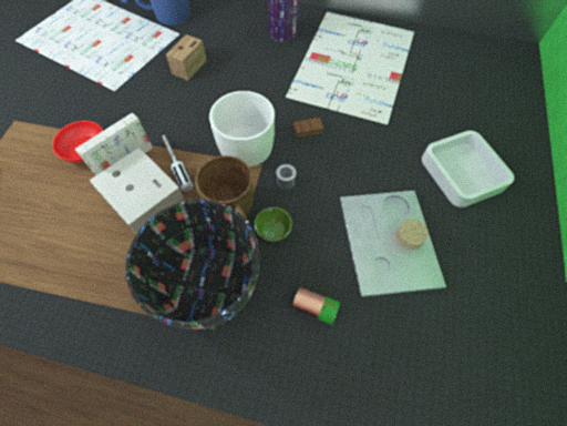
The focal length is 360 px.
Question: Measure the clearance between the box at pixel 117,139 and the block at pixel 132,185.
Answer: 13 mm

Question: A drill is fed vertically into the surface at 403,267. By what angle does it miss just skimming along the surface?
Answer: 90°

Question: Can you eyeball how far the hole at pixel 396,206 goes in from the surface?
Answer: 7 mm

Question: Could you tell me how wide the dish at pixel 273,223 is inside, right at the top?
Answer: 55 mm

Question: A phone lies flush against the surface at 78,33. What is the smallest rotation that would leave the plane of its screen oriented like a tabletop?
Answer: 0°

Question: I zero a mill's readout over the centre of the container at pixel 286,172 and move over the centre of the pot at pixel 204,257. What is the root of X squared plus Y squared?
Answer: 219 mm

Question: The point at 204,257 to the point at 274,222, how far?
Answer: 126 mm

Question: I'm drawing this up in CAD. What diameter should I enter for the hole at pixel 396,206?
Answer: 46 mm

